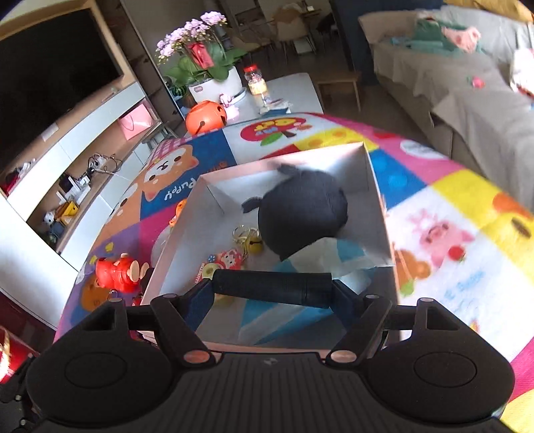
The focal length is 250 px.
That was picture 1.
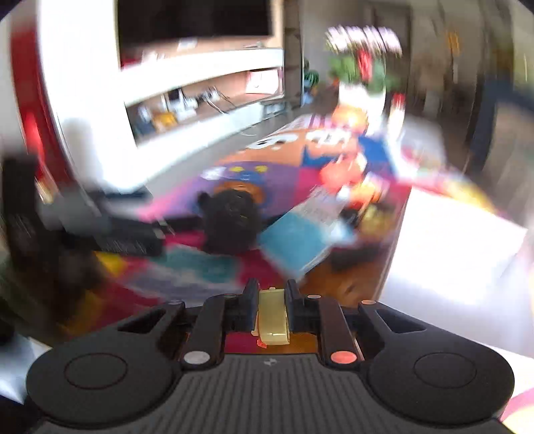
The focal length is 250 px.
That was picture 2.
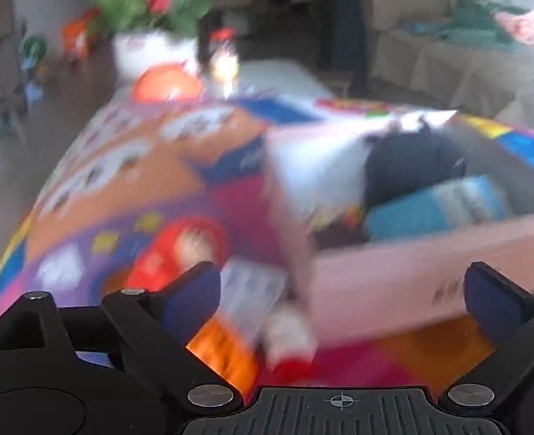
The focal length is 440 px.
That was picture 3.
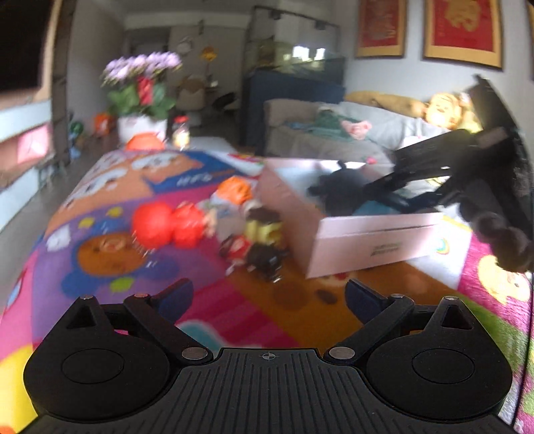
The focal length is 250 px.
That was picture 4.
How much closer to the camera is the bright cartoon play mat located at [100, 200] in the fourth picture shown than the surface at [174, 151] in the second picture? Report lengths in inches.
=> 53 in
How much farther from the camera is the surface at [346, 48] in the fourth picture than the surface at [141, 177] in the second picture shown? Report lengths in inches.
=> 24 in
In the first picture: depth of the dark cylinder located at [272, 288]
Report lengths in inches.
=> 5 in
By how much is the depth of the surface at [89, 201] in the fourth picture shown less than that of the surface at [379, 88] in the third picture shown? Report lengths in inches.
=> 65 in
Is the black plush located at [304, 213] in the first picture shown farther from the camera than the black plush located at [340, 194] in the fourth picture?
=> nope
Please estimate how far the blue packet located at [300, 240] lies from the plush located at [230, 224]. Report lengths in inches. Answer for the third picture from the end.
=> 3 in
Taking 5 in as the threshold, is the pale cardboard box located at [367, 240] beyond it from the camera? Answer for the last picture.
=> yep
